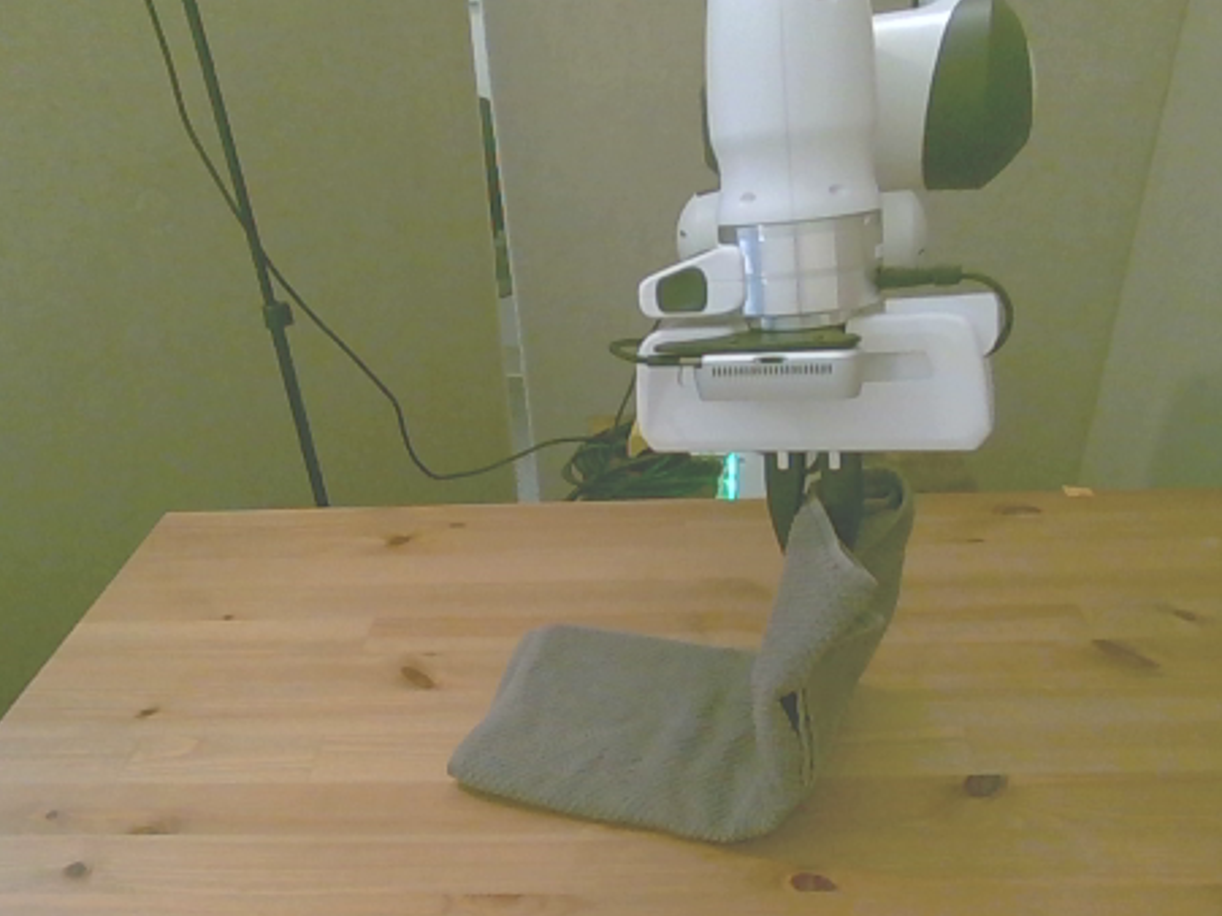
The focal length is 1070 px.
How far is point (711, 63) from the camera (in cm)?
53.2
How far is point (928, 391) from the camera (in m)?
0.56
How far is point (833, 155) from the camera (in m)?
0.52
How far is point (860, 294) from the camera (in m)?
0.55
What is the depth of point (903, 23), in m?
0.58
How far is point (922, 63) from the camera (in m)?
0.57
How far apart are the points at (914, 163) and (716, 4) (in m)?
0.15
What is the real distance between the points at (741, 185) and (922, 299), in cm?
11.2
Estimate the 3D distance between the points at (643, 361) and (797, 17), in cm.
19.1
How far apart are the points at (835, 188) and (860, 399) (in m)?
0.11
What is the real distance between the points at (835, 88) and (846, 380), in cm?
14.5
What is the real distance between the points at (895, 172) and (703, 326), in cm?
14.2
